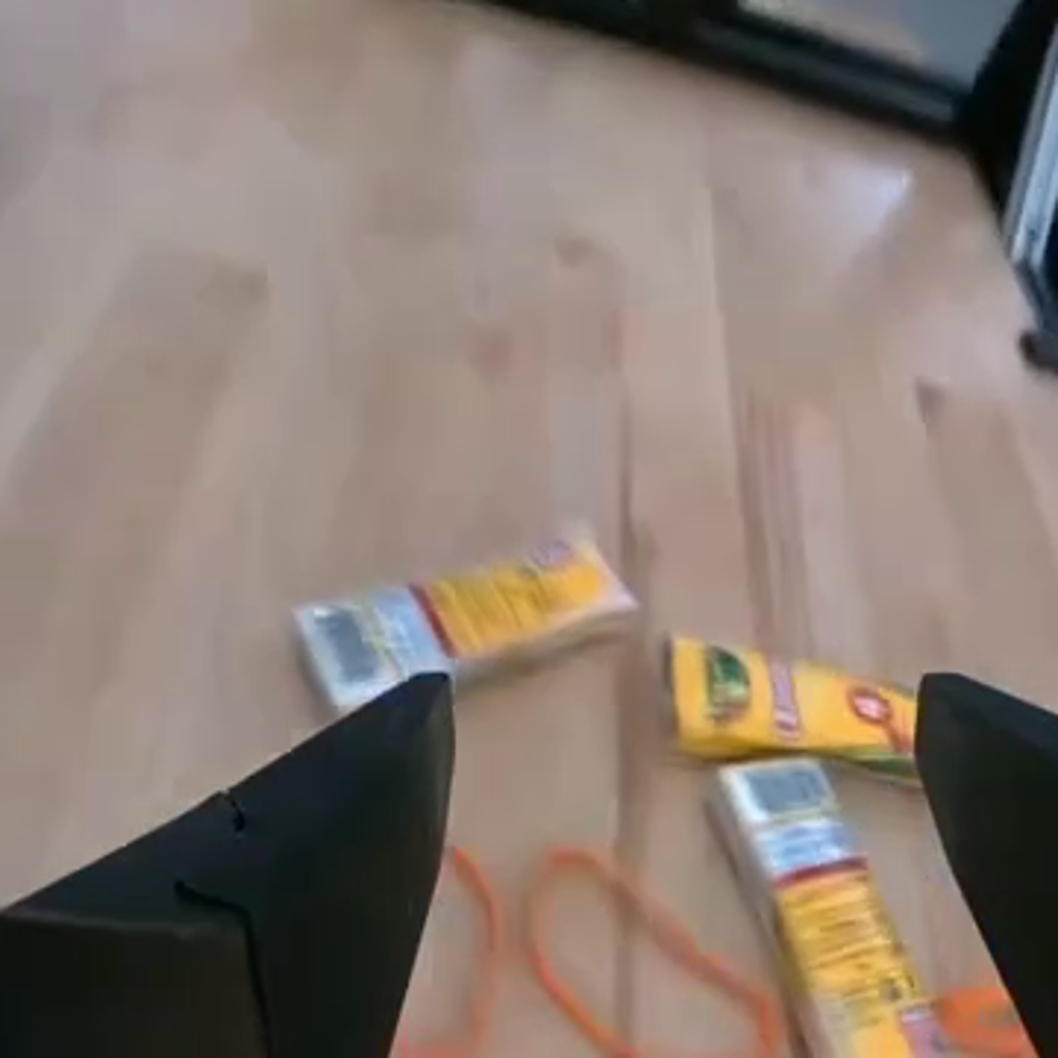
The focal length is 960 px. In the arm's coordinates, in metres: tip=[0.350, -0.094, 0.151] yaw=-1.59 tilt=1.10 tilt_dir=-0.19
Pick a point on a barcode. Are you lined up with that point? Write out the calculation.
Barcode: at (339, 627)
Going straight down, the gripper lands at: (442, 1041)
Gap right in the picture ≈ -0.042 m
Gap up in the picture ≈ 0.093 m
Picture right, in the arm's axes = (cos(yaw), sin(yaw)) = (cos(-1.59), sin(-1.59)) = (-0.019, -1.000)
Picture up, in the arm's axes = (-sin(yaw), cos(yaw)) = (1.000, -0.019)
Move = gap right × picture right + gap up × picture up = -0.042 × (-0.019, -1.000) + 0.093 × (1.000, -0.019) = (0.094, 0.040) m
New position = tip + move = (0.350, -0.094) + (0.094, 0.040) = (0.444, -0.054) m
Distance to move = √(0.094² + 0.040²) = 0.102 m
Lined up (within 0.02 m)? 0.102 ≥ 0.02, so no
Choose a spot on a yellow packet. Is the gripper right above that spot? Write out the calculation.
Yellow packet: at (483, 618)
Going straight down, the gripper lands at: (442, 1041)
Gap right in the picture ≈ -0.004 m
Gap up in the picture ≈ 0.102 m
Picture right, in the arm's axes = (cos(yaw), sin(yaw)) = (cos(-1.59), sin(-1.59)) = (-0.019, -1.000)
Picture up, in the arm's axes = (-sin(yaw), cos(yaw)) = (1.000, -0.019)
Move = gap right × picture right + gap up × picture up = -0.004 × (-0.019, -1.000) + 0.102 × (1.000, -0.019) = (0.102, 0.002) m
New position = tip + move = (0.350, -0.094) + (0.102, 0.002) = (0.452, -0.092) m
Distance to move = √(0.102² + 0.002²) = 0.102 m
Lined up (within 0.02 m)? 0.102 ≥ 0.02, so no
